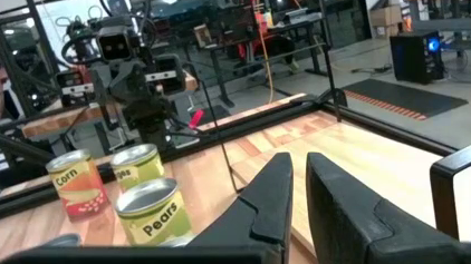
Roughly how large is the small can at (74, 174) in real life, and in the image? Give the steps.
Physical span ≈ 10.6 cm
Opposite edges: (65, 153), (92, 214)
Span in pixels = √((92 - 65)² + (214 - 153)²) = 67 px
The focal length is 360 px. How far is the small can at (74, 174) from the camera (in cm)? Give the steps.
Depth = focal length × physical span / span in pixels = 360 × 10.6 / 67 = 57.0 cm
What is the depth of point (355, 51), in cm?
528.1
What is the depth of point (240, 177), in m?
0.51
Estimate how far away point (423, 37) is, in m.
3.53
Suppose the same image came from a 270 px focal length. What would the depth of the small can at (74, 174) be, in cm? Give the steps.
Depth = focal length × physical span / span in pixels = 270 × 10.6 / 67 = 42.7 cm
